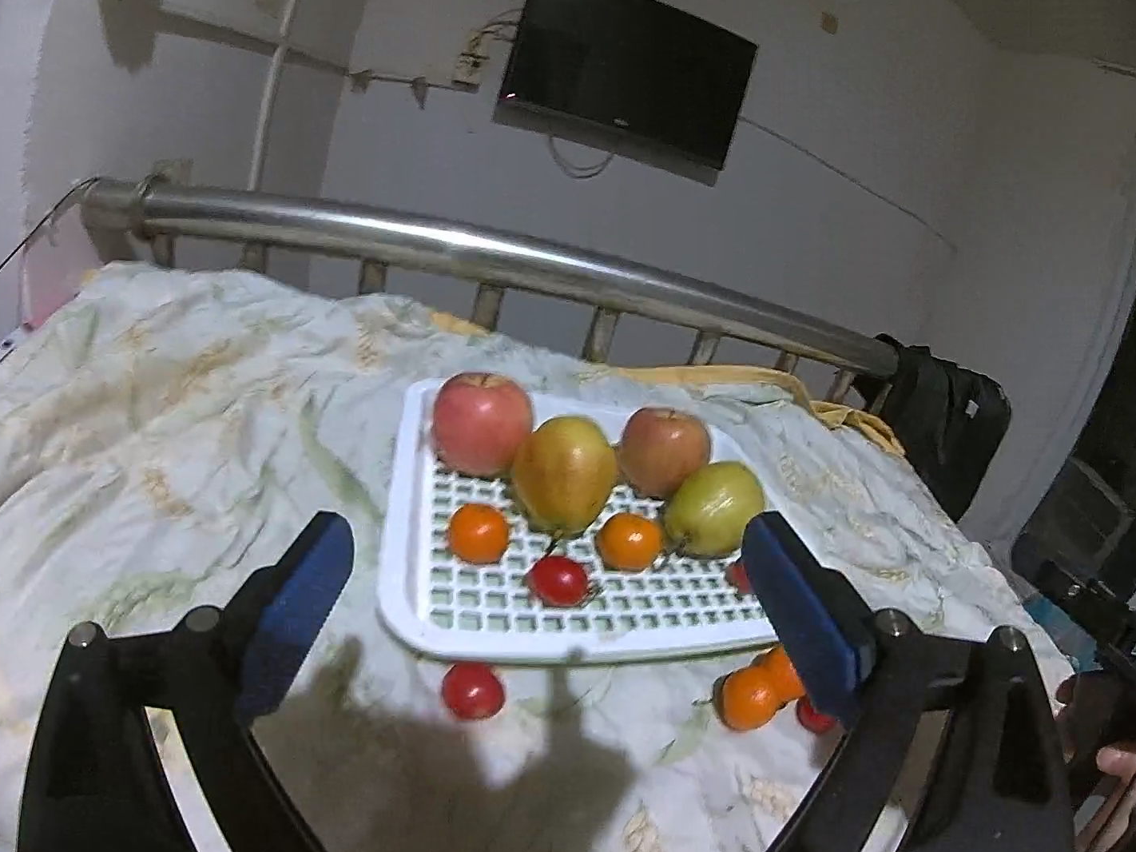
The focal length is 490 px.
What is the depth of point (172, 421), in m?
0.29
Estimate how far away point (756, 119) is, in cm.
143.6
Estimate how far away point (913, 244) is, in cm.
171.9
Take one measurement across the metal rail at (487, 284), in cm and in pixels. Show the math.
Actual size ≈ 10.6 cm
Edge pixels: (479, 321), (500, 231)
Size in pixels = √((500 − 479)² + (321 − 231)²) = 92 px
